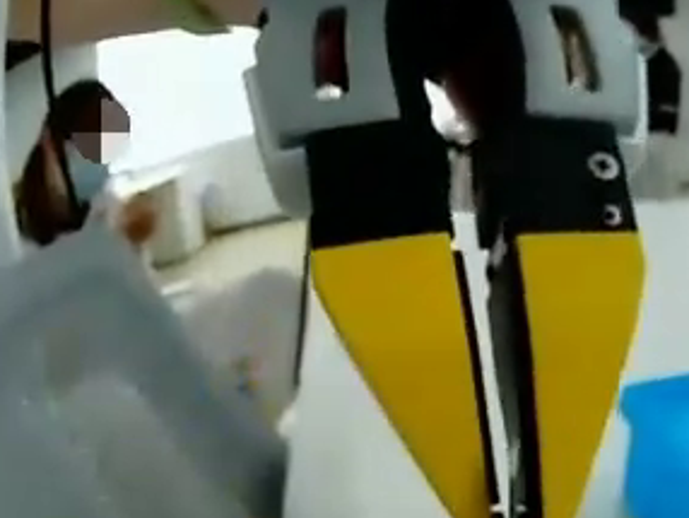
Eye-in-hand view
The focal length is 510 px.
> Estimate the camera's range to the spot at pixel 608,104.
Around 8.0 cm
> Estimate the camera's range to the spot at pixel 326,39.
Around 9.7 cm
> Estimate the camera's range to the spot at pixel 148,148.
Around 419.6 cm
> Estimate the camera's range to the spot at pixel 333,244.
Around 8.0 cm
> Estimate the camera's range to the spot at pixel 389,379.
Around 7.4 cm
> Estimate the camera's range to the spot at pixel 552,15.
Around 8.9 cm
